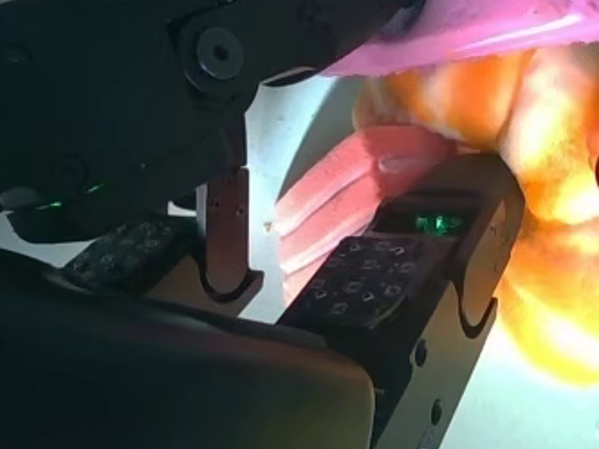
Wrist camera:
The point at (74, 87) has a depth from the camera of 7.4 centimetres.
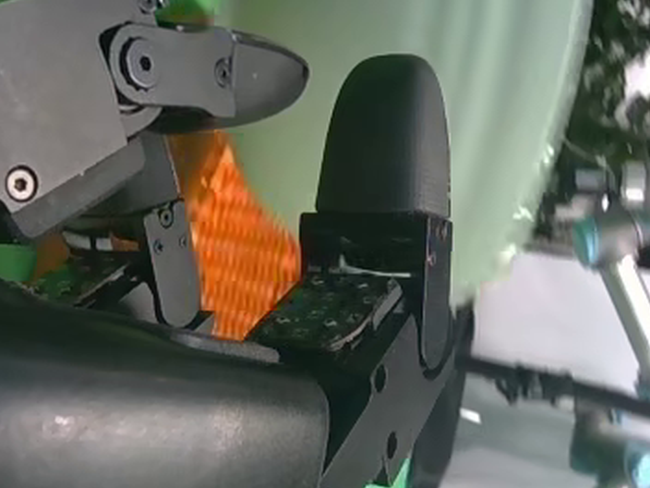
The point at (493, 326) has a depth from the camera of 176.5 centimetres.
